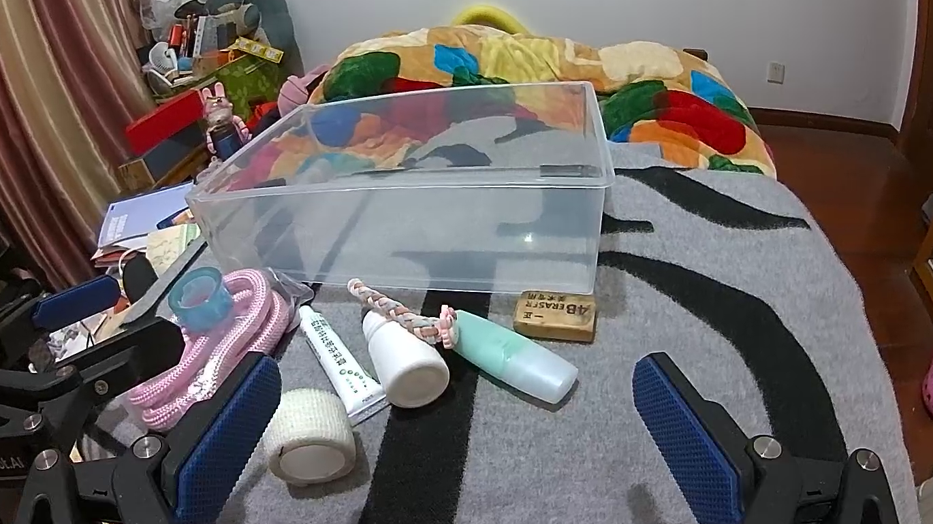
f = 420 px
Write the position of the white bandage roll relative to the camera as x, y, z, in centimetres, using the axes x right, y down, z forward.
Answer: (-5.2, 7.4, 13.6)
